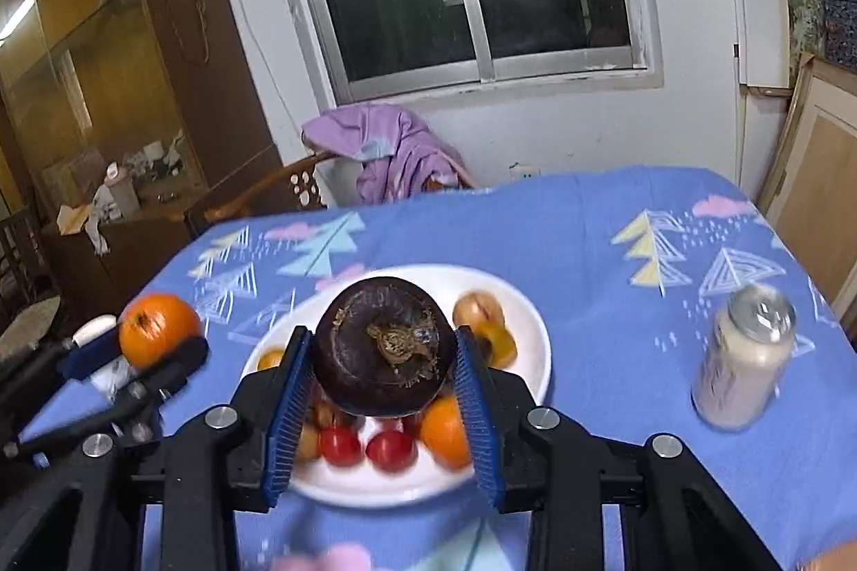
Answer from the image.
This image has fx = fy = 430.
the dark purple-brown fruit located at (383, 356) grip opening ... 3.8 cm
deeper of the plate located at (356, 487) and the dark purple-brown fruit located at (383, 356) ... the plate
